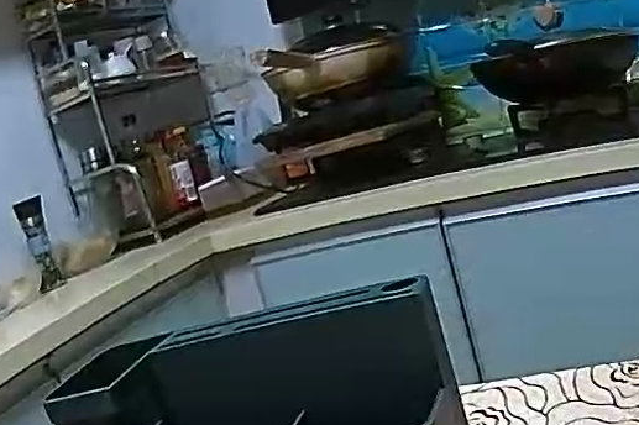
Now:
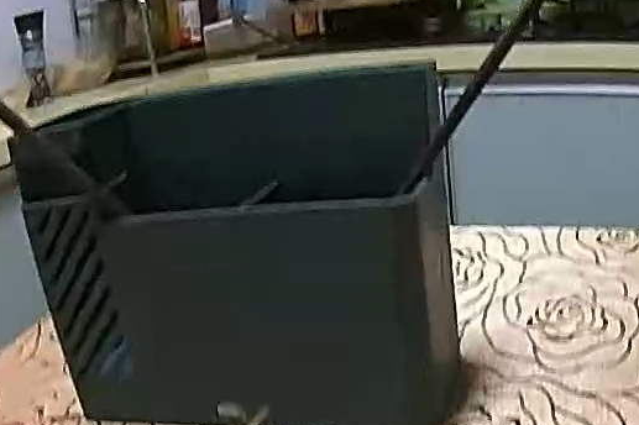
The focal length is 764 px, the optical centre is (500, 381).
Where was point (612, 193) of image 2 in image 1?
[621, 293]
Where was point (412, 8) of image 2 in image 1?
[395, 140]
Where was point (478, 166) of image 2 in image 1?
[488, 285]
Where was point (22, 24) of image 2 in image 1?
[21, 211]
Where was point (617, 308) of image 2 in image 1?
out of view
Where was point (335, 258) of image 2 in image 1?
out of view
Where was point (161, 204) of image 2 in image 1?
out of view
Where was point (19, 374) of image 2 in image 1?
out of view
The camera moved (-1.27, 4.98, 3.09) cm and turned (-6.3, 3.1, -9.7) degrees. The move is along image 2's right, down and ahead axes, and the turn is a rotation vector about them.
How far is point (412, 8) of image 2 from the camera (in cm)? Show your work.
Same point in image 1: (395, 140)
Lens distortion: too large to triangulate
Depth ≈ 124.5 cm
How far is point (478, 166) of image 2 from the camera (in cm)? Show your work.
Same point in image 1: (488, 285)
Lens distortion: too large to triangulate
Depth ≈ 116.4 cm
